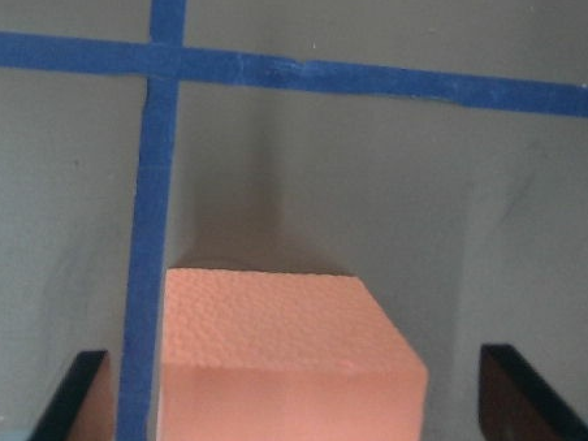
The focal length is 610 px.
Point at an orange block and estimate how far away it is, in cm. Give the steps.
Position in the image: (285, 363)
Endpoints: (161, 361), (420, 361)
Apparent size = 420 - 161 = 259 px
Real size ≈ 5.7 cm
Distance from the camera = focal length × real size / apparent size = 610 × 5.7 / 259 = 13.4 cm
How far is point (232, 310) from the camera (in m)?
0.15
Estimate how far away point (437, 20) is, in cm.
18.2
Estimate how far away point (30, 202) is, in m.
0.18
